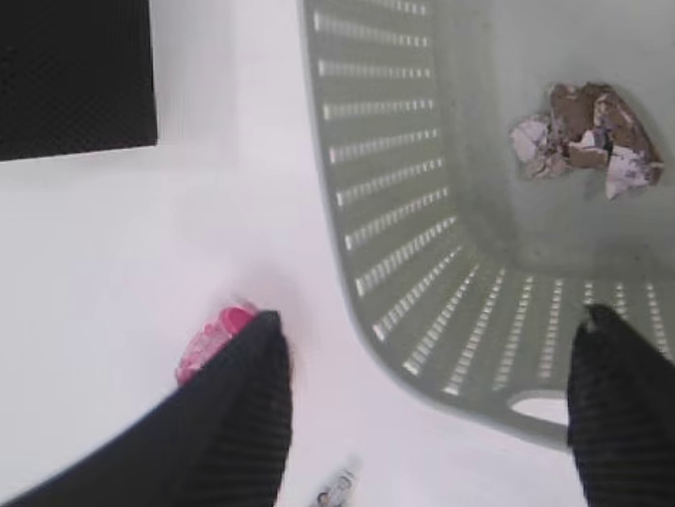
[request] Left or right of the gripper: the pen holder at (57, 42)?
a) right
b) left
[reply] b
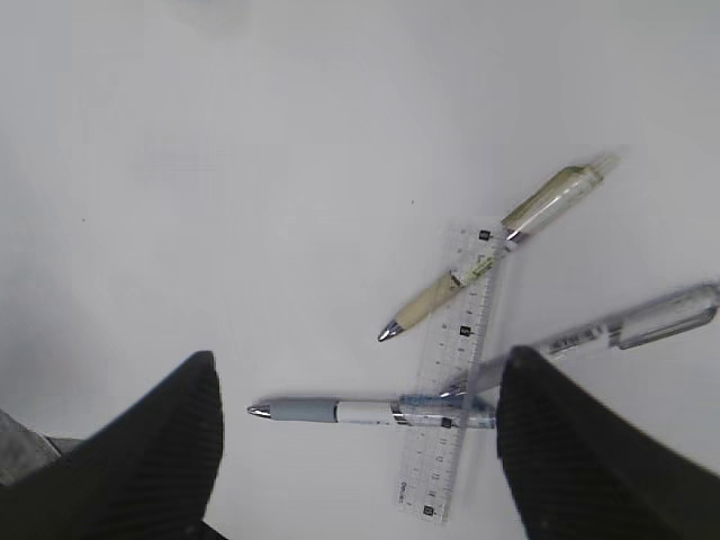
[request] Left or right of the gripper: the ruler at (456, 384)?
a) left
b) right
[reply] b
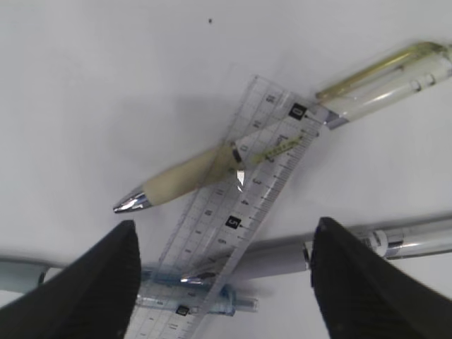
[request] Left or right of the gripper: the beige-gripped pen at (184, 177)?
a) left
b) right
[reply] a
